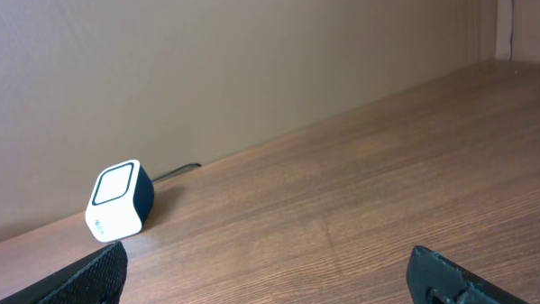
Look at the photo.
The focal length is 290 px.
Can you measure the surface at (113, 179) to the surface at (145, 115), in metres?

0.139 metres

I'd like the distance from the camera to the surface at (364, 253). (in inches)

11.9 inches

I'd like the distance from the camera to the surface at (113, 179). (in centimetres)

51.7 centimetres

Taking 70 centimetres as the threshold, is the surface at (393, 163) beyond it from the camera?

No

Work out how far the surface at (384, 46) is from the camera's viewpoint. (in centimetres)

57.7 centimetres

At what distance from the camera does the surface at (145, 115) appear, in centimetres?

57.5 centimetres

